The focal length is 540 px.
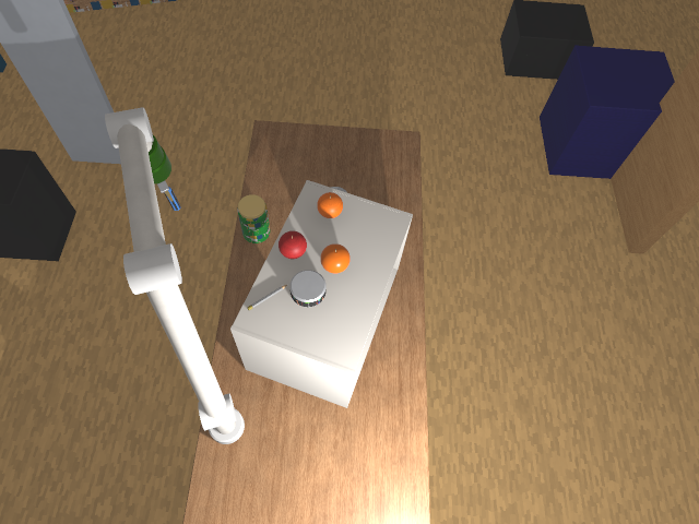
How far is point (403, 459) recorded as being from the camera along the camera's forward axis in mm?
1395

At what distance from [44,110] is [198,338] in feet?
6.445

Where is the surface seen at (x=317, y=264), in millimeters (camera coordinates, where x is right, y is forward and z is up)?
(-79, 1323, -7)

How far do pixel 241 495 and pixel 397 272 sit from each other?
2.502 feet

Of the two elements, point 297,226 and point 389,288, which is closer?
point 297,226

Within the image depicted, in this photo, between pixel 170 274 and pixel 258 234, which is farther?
pixel 258 234

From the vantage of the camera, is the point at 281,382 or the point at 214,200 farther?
the point at 214,200

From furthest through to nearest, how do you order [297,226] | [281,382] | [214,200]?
[214,200] > [281,382] > [297,226]

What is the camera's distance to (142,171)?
975mm

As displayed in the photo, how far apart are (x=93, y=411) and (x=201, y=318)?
1.816 feet

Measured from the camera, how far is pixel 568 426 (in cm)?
220.9

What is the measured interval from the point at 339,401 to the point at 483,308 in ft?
4.017

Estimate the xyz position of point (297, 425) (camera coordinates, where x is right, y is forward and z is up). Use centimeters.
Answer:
(-13.8, 142.3, -43.3)

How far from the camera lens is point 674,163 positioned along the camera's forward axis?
2.320 meters

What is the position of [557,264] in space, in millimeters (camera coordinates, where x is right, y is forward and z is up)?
(1004, 2588, -13)

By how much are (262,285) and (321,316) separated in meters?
0.162

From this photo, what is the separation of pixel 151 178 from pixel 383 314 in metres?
0.826

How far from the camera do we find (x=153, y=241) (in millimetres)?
878

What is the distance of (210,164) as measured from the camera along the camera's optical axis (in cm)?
277.7

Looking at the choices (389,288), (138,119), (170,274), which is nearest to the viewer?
(170,274)

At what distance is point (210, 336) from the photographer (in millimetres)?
2319

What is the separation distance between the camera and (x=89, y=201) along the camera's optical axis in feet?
8.619

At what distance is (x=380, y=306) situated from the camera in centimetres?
159.6
